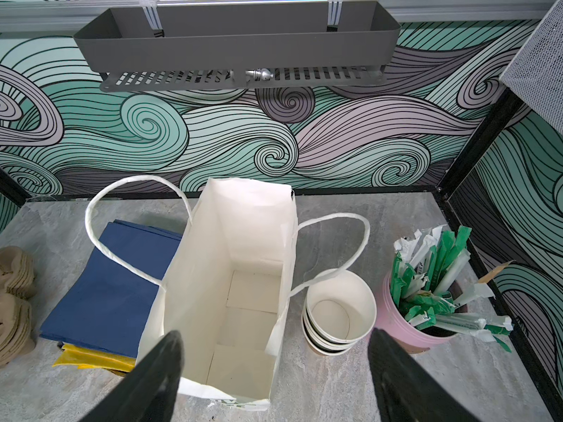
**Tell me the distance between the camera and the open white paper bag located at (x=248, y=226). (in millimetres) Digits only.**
377

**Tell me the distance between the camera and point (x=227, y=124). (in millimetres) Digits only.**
541

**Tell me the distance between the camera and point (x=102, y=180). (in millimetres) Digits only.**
643

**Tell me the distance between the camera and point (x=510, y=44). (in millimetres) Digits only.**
435

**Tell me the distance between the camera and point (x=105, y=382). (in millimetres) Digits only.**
401

